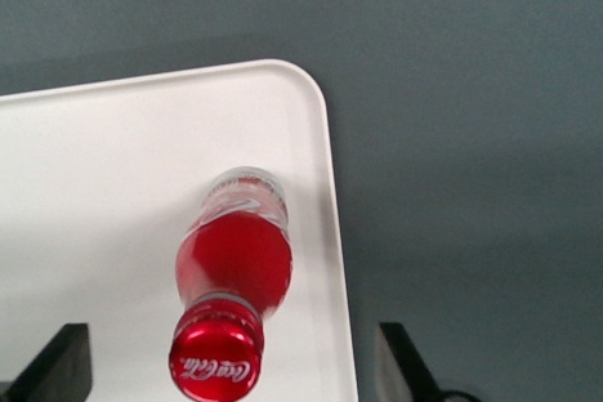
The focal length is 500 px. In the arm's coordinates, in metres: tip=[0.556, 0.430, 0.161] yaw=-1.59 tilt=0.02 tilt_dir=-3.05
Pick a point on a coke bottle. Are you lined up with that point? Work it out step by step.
Coke bottle: at (231, 285)
Where the gripper would land: (229, 327)
Gap right in the picture ≈ -0.001 m
Gap up in the picture ≈ 0.002 m
Picture right, in the arm's axes = (cos(yaw), sin(yaw)) = (cos(-1.59), sin(-1.59)) = (-0.019, -1.000)
Picture up, in the arm's axes = (-sin(yaw), cos(yaw)) = (1.000, -0.019)
Move = gap right × picture right + gap up × picture up = -0.001 × (-0.019, -1.000) + 0.002 × (1.000, -0.019) = (0.002, 0.001) m
Goal = tip + move = (0.556, 0.430) + (0.002, 0.001) = (0.558, 0.431) m
Length of the move = √(0.002² + 0.001²) = 0.002 m
Lined up (within 0.02 m)? 0.002 < 0.02, so yes
